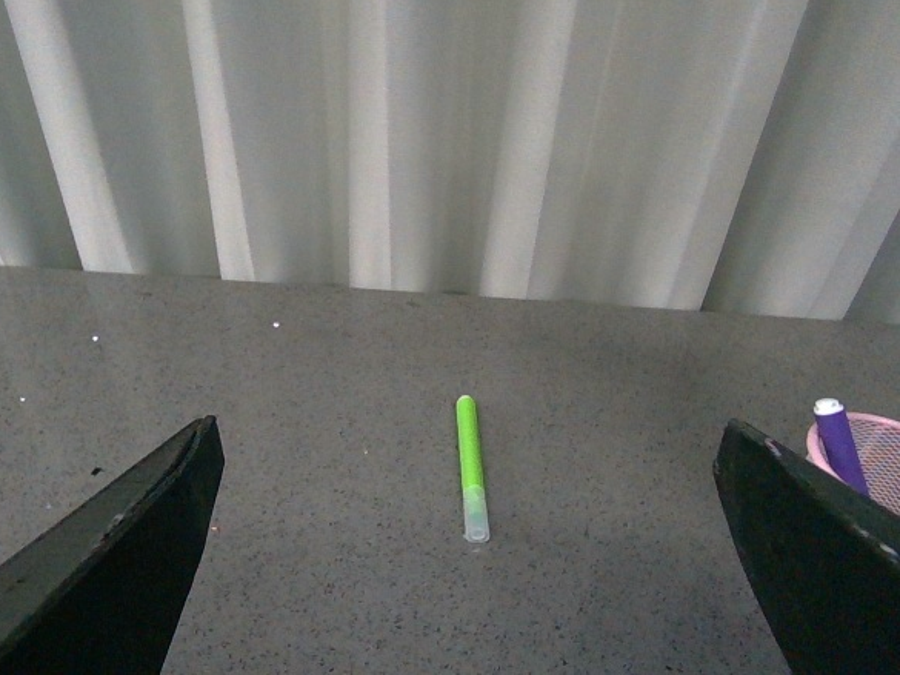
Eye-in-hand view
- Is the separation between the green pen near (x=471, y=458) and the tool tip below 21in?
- yes
